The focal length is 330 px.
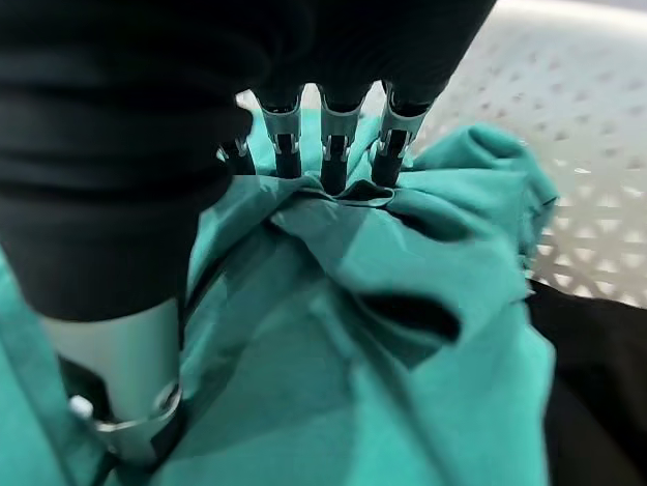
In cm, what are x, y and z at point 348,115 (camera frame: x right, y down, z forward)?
(0.9, -4.7, 12.4)

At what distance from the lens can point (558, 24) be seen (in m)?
0.18

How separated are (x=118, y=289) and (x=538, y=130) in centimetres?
22.4

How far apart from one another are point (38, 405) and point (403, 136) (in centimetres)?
12.9

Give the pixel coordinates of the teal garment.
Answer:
[408, 283]

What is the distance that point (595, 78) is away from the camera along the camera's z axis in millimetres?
171

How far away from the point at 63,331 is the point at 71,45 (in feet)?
0.15

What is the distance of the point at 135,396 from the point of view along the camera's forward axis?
7.0 cm

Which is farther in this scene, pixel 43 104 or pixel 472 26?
pixel 472 26

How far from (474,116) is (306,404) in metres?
0.21

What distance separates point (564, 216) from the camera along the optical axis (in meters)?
0.20

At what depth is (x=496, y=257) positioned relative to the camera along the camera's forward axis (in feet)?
0.42

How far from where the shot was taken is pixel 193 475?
0.09 meters

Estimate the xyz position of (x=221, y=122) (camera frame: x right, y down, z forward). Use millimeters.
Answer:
(-19, -22, 61)

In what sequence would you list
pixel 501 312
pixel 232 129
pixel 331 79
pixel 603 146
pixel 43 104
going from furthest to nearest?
pixel 603 146, pixel 501 312, pixel 331 79, pixel 232 129, pixel 43 104

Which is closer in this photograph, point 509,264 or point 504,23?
point 509,264

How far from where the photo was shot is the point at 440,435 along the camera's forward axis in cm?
9.9

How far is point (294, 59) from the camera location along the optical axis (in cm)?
7.5
